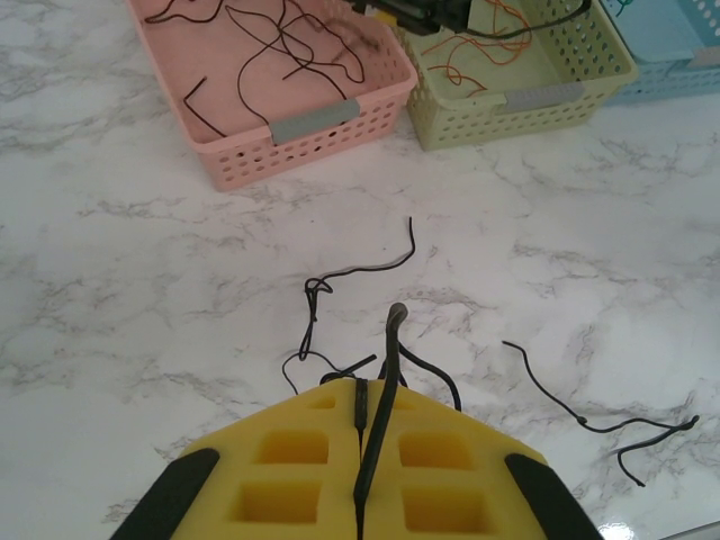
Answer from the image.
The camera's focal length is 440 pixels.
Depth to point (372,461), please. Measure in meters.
0.062 meters
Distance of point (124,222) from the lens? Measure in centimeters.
40.6 centimeters
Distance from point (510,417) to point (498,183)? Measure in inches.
9.1 inches
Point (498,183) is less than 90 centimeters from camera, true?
yes
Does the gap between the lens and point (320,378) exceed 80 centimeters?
no
